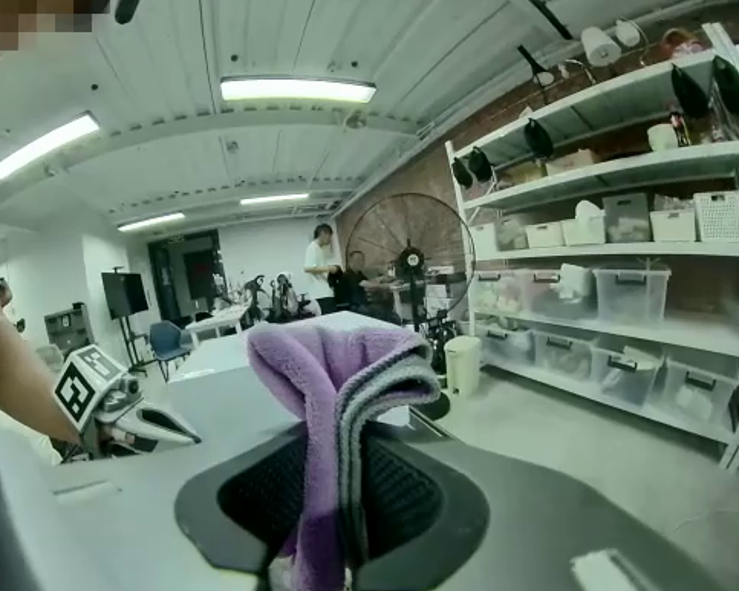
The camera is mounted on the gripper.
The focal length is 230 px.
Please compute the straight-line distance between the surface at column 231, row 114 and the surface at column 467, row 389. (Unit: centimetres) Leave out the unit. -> 325
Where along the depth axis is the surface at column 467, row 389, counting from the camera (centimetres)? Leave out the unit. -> 161
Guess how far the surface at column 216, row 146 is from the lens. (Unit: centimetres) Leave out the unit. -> 216
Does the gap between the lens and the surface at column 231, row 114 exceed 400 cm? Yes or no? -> no
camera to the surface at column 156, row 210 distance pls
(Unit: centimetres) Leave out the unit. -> 282
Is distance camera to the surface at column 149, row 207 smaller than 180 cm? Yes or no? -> no
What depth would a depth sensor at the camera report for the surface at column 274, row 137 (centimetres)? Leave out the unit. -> 238
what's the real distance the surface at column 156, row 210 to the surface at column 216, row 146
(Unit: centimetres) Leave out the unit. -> 187
